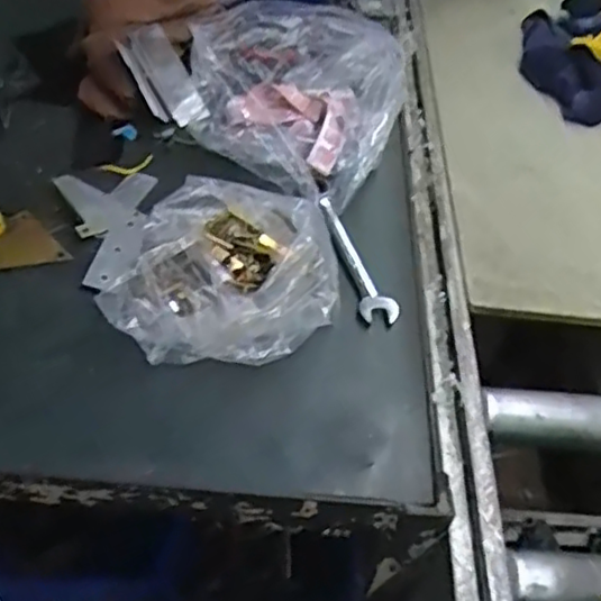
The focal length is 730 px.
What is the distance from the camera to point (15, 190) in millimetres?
719

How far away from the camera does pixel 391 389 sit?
1.953 feet

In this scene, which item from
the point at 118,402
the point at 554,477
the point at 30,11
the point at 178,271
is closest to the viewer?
the point at 118,402

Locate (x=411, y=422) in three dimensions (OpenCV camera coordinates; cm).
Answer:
(8.6, 9.5, 57.0)

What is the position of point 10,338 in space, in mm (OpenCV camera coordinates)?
(-240, 32, 605)

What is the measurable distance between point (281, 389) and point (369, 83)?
1.126ft

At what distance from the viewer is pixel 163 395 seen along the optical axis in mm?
572

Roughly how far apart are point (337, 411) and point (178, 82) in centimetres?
43.7

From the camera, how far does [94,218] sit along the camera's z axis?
684 mm

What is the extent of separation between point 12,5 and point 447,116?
1.838 feet

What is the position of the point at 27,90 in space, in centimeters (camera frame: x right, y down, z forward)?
(-30.9, -23.8, 83.2)

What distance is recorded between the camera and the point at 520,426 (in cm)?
62.8

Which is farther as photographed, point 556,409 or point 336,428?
point 556,409

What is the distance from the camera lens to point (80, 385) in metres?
0.561

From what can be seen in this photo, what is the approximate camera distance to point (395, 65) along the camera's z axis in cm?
74.7

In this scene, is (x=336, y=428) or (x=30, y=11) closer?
(x=336, y=428)

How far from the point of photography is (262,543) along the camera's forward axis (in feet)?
2.697

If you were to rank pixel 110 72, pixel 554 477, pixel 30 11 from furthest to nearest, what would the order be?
1. pixel 554 477
2. pixel 30 11
3. pixel 110 72

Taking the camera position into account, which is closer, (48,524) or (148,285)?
(148,285)

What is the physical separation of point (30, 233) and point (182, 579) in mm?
426

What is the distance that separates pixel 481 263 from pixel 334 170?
17.2cm

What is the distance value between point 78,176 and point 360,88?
29.9 cm

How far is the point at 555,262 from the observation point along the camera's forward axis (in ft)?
2.436
